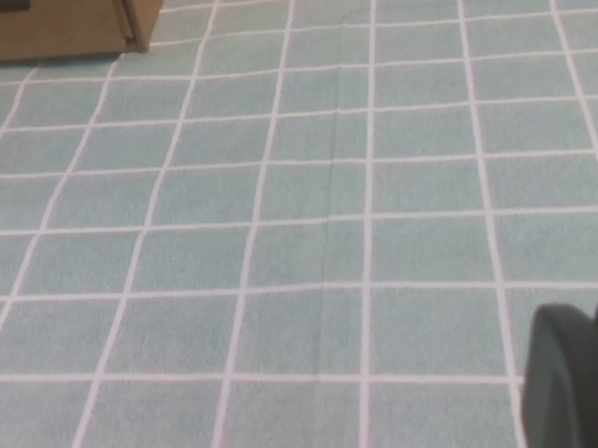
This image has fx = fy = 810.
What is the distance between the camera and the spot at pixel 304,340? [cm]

29.4 centimetres.

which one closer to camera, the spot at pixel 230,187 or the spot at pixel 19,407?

The spot at pixel 19,407.

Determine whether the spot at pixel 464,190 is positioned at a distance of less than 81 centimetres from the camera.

Yep.

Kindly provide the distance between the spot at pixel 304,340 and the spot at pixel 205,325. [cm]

3.9 centimetres.

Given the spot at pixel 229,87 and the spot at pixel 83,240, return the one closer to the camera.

The spot at pixel 83,240.

